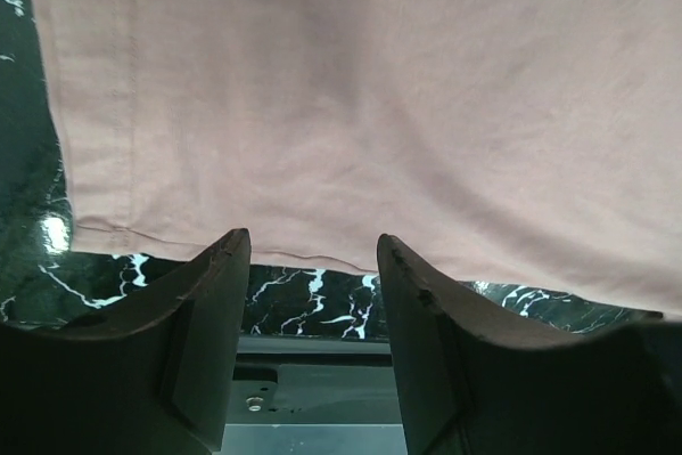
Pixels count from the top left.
From the lens, the pink cloth near (460, 89) is about 18 centimeters away.
The pink cloth near (460, 89) lies to the gripper's right.
